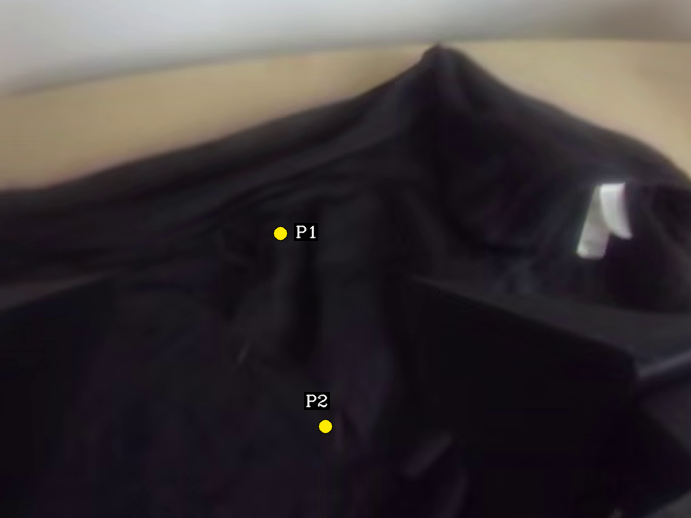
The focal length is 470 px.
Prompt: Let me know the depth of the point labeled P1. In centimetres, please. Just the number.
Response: 27.3

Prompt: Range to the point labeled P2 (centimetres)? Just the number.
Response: 22.0

